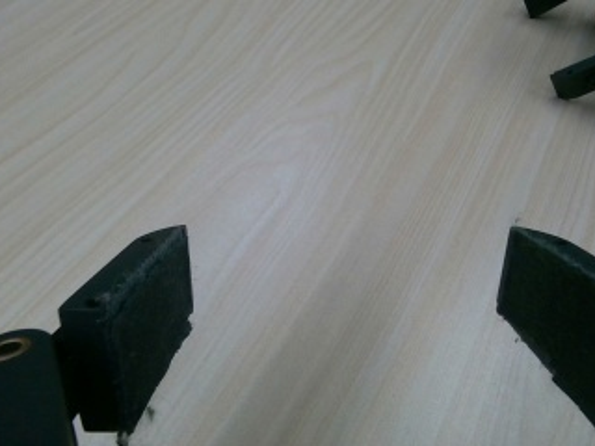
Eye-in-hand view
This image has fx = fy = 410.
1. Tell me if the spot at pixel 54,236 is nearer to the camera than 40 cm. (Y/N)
Y
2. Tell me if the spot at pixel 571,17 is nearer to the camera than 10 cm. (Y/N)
N
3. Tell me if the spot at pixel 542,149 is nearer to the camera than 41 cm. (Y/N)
Y
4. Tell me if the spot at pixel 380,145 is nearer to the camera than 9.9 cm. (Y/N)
N
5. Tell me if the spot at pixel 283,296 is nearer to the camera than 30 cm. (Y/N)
Y
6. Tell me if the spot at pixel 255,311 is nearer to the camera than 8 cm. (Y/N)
N
